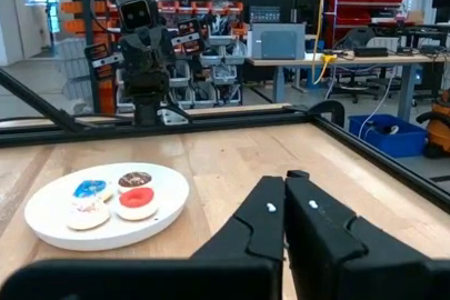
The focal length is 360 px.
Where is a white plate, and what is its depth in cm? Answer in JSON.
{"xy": [118, 232], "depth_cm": 39.5}
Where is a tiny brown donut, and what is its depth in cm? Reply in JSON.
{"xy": [132, 180], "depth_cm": 50.0}
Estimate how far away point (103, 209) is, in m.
0.44
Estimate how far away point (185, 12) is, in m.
2.17
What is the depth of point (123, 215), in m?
0.43
